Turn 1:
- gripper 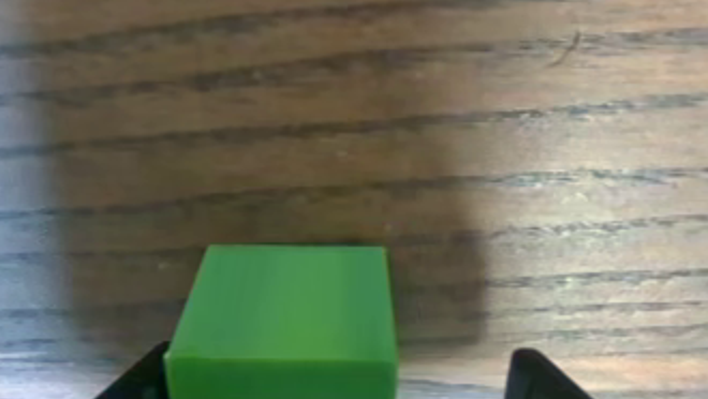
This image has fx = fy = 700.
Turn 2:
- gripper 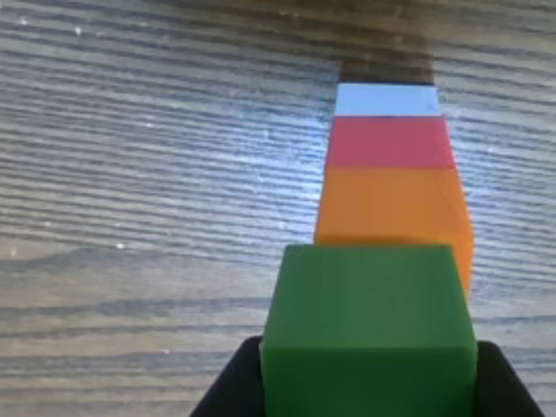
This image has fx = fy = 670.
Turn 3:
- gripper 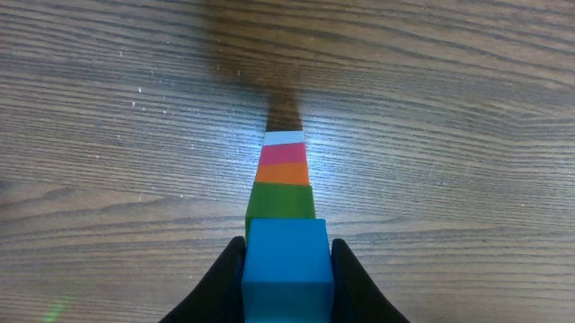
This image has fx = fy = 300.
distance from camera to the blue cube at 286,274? I'd say 78 millimeters.
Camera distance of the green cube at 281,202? Maybe 121 millimeters.
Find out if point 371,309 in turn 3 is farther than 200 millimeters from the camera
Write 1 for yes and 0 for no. 0
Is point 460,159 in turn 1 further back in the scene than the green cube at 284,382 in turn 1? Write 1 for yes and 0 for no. 1
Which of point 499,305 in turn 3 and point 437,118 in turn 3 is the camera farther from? Point 499,305 in turn 3.
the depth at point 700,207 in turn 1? Roughly 108 millimeters.
